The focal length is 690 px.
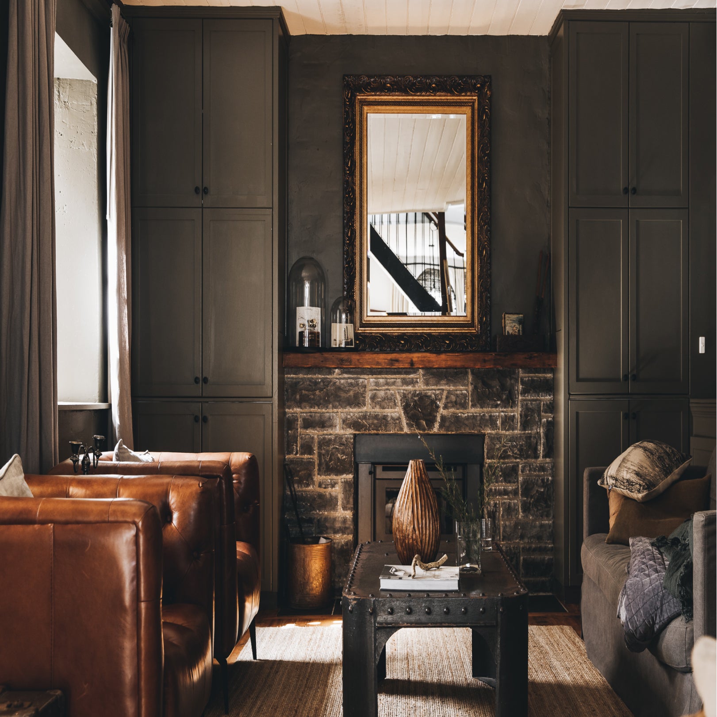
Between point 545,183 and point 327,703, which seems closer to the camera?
point 327,703

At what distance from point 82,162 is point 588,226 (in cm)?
262

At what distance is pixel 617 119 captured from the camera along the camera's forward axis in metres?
3.70

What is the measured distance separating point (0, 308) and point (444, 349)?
2330mm

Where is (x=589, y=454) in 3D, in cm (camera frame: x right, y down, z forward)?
(123, 51, 364)

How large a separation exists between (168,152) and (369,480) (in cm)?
211

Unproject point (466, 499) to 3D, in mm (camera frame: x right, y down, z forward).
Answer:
(615, 802, 3891)

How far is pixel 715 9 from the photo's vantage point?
368 centimetres

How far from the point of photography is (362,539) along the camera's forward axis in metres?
3.91

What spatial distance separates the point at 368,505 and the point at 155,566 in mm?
2473

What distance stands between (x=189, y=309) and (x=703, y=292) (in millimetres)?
2759

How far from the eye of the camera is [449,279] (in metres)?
3.93

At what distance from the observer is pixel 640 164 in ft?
12.1

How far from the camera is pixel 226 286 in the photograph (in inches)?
144

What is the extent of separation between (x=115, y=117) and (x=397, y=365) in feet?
6.23

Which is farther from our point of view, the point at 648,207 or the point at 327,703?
the point at 648,207

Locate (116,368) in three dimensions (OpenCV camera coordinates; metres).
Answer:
(-1.18, 0.05, 3.36)

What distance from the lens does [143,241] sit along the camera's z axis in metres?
3.67

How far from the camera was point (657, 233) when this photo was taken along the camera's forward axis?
3691mm

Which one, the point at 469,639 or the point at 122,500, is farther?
the point at 469,639

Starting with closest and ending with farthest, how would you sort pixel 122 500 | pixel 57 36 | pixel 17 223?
pixel 122 500 → pixel 17 223 → pixel 57 36

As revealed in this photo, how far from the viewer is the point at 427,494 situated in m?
2.30

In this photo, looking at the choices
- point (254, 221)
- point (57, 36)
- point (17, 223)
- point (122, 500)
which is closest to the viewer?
point (122, 500)
